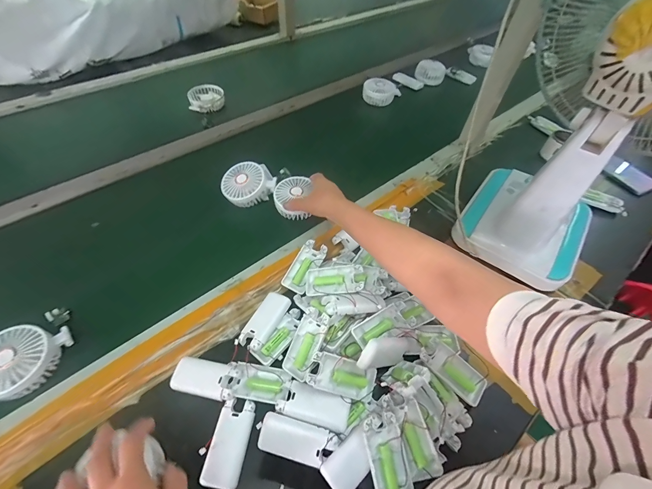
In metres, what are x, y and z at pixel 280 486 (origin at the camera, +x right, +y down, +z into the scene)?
(-0.054, 0.288, 0.361)

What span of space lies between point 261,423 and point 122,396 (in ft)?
0.642

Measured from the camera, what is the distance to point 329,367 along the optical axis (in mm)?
403

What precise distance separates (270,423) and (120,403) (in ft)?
0.686

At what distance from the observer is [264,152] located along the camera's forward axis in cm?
87.3

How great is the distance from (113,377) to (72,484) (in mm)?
130

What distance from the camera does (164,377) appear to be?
435 mm

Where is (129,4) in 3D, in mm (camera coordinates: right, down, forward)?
(-564, -692, 873)

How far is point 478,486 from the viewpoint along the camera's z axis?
0.803 ft

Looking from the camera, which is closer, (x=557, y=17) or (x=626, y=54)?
(x=626, y=54)

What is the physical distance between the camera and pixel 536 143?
82.8 centimetres

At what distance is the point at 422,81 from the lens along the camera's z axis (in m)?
0.973

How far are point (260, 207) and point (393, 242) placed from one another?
324 mm

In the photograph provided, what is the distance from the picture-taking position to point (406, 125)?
932 millimetres

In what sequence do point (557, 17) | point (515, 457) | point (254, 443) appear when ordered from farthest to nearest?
point (557, 17) → point (254, 443) → point (515, 457)

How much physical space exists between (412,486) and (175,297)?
0.438m

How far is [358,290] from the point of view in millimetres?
462

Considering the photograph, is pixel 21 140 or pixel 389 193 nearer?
pixel 389 193

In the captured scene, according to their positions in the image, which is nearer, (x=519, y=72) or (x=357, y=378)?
(x=357, y=378)

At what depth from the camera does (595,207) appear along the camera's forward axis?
2.175 feet

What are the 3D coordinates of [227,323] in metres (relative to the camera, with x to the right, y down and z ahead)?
(-0.155, 0.124, 0.477)

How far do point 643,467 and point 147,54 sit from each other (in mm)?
1309

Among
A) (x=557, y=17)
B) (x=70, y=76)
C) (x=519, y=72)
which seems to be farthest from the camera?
(x=70, y=76)
